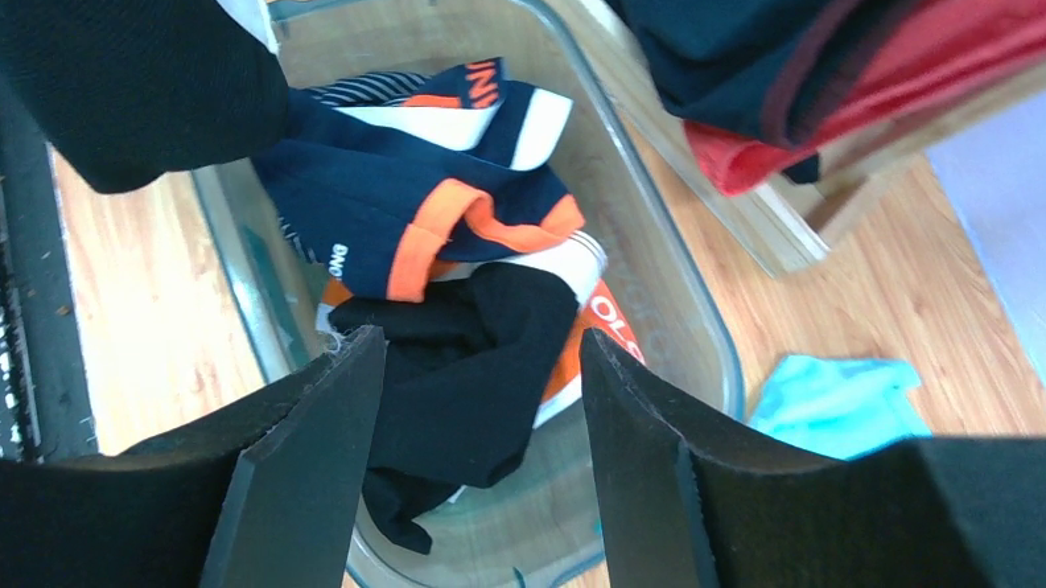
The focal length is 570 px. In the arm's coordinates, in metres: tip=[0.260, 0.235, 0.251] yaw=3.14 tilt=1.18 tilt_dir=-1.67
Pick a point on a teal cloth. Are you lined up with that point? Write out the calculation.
Teal cloth: at (834, 408)
Where the gripper would land if lowered straight down: (426, 389)
Error right in the picture ≈ 0.291 m
Error up in the picture ≈ -0.002 m
Picture right, in the arm's axes = (cos(yaw), sin(yaw)) = (cos(3.14), sin(3.14)) = (-1.000, 0.002)
Picture up, in the arm's axes = (-sin(yaw), cos(yaw)) = (-0.002, -1.000)
Move = error right * picture right + error up * picture up = 0.291 * (-1.000, 0.002) + (-0.002) * (-0.002, -1.000) = (-0.291, 0.003) m
New position = tip + move = (0.260, 0.235) + (-0.291, 0.003) = (-0.031, 0.238) m
Length of the move = sqrt((-0.291)^2 + 0.003^2) = 0.291 m
Lined up (within 0.02 m)? 0.291 >= 0.02, so no
